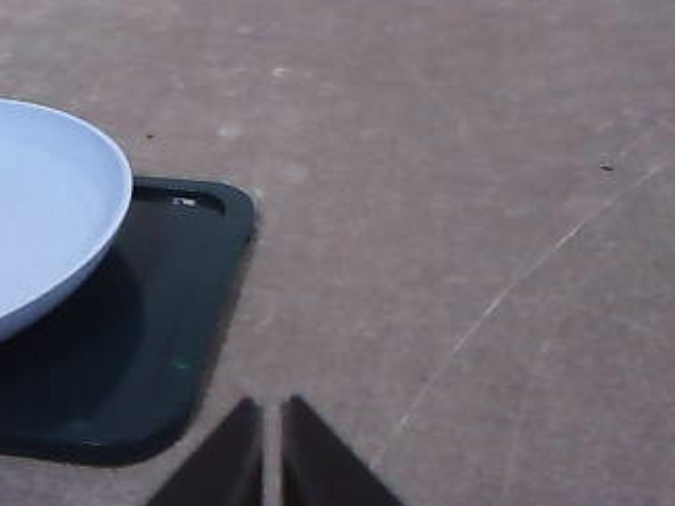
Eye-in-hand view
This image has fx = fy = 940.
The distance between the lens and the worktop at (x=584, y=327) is 362 millimeters.
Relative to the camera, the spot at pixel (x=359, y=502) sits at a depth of 95 millimeters.
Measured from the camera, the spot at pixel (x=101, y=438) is 287 millimeters away.
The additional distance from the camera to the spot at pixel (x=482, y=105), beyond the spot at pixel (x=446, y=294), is 151 millimeters.
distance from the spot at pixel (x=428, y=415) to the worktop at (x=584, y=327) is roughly 81 millimeters
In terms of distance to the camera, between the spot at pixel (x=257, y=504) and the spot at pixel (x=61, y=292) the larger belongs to the spot at pixel (x=61, y=292).
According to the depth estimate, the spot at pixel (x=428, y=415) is 317 millimeters from the camera.
